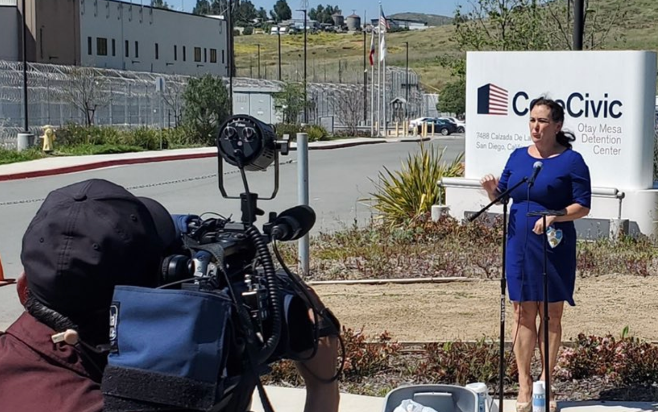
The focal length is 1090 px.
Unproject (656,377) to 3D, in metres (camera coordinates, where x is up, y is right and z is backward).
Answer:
(-1.09, 2.09, -6.94)

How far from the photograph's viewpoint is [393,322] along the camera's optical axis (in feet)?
28.7

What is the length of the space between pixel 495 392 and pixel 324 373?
4.86 meters

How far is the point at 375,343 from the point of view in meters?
7.59

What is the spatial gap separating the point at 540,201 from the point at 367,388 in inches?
70.0

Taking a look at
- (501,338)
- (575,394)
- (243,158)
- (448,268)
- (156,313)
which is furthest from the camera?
(448,268)

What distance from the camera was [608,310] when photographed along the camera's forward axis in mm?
9116

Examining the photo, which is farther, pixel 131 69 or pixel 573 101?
pixel 131 69

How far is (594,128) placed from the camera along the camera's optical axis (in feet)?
42.9

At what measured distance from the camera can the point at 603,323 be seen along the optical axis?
8.57 meters

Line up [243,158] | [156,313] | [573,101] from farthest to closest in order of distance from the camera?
[573,101] → [243,158] → [156,313]

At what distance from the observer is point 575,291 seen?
9915 mm

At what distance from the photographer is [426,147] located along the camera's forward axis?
136 feet

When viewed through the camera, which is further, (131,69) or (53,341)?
(131,69)

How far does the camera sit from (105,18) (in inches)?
2695

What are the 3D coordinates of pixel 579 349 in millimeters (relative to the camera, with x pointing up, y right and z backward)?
(-941, 1646, -7157)

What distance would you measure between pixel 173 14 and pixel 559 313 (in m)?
72.9

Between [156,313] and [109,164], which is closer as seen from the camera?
[156,313]

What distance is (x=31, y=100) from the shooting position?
4219cm

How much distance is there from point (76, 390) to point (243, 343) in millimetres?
315

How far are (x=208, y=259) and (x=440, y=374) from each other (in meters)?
5.17

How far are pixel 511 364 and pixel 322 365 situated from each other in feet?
16.7

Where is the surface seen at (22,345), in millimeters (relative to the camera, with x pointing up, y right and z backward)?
(-257, -563, -2005)
